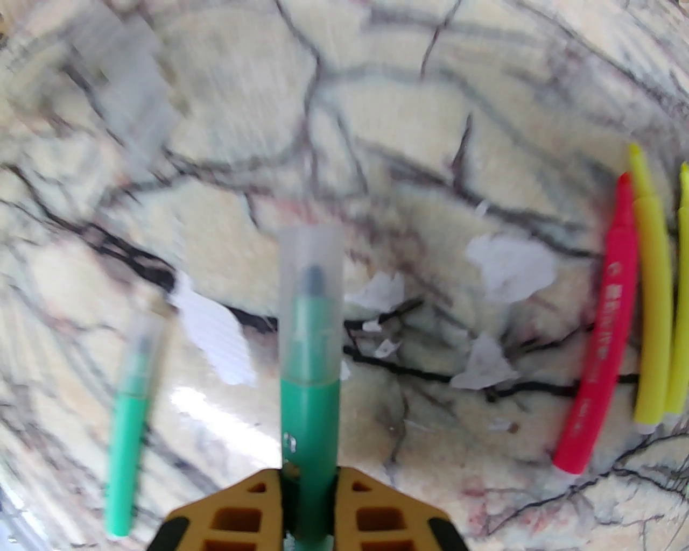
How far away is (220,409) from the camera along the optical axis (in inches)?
5.25

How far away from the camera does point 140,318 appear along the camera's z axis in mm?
144

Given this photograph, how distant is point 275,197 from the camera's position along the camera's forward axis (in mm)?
134

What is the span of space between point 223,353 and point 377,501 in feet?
0.281

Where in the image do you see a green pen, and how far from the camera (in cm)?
[311,419], 7.8 cm

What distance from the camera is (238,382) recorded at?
0.132 meters

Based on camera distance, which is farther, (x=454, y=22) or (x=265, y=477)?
(x=454, y=22)

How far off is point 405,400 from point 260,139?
0.373 feet

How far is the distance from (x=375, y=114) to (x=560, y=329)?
10.8 centimetres

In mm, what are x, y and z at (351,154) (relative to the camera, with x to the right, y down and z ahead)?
(15, -46, 129)

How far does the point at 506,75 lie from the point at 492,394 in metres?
0.130

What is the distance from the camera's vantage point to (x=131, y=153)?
152mm

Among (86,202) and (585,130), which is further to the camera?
(86,202)

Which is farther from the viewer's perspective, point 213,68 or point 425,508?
point 213,68

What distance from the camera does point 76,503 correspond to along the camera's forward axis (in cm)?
15.2

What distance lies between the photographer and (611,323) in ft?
0.303

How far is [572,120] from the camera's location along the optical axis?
0.358 ft

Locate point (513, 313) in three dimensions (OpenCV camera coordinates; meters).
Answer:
(0.072, 0.012, 0.112)
